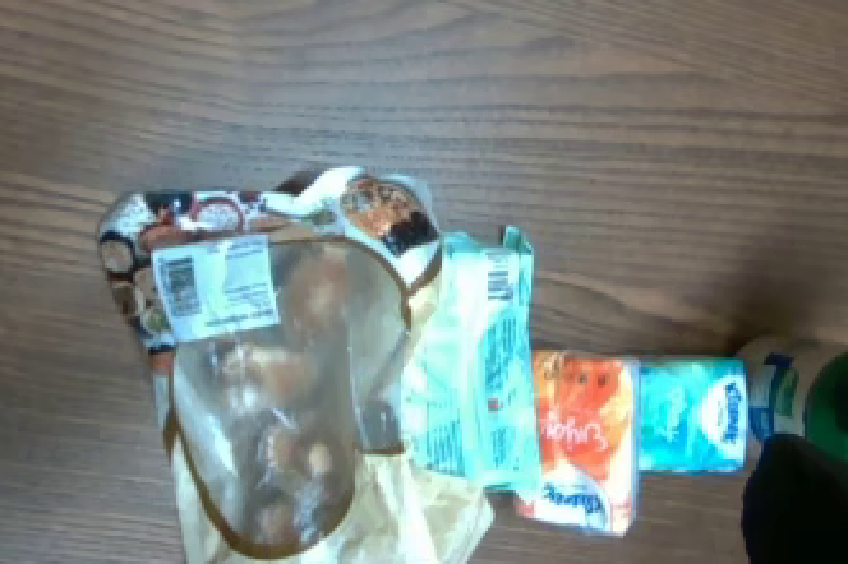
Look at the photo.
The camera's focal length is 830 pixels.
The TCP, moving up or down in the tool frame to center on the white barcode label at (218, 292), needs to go 11.9 centimeters down.
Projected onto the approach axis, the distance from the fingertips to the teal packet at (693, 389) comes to 24.4 centimeters.
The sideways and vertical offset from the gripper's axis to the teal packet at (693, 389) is 16.7 centimeters to the right and 19.7 centimeters down.
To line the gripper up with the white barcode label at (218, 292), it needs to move 5.2 centimeters to the left.
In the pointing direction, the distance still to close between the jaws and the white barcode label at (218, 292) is 21.1 centimeters.
